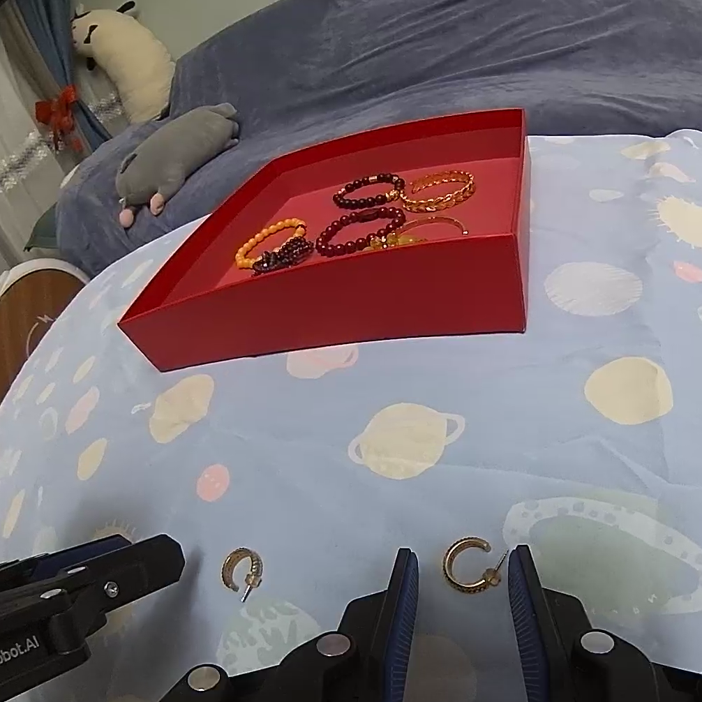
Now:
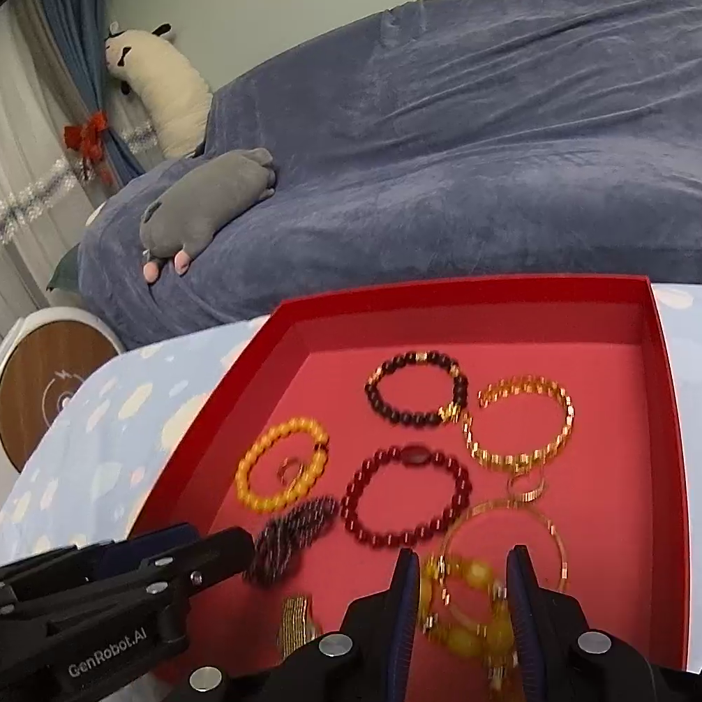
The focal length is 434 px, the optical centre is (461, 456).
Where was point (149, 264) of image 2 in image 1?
[125, 211]
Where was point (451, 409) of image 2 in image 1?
[392, 193]
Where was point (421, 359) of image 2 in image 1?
[373, 179]
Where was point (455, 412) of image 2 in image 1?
[395, 195]
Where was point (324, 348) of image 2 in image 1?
[301, 192]
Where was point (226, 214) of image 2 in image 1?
[196, 161]
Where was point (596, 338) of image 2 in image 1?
[494, 154]
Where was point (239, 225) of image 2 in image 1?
[208, 167]
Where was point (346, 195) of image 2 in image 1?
[306, 132]
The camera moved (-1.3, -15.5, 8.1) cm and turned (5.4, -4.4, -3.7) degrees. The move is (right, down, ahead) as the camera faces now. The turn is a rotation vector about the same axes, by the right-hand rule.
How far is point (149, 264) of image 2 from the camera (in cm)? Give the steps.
Same point in image 1: (125, 211)
Lens distortion: too large to triangulate
Depth by eye ~ 81.8 cm
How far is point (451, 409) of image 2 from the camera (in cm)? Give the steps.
Same point in image 1: (392, 193)
Lens distortion: too large to triangulate
Depth by eye ~ 23.2 cm
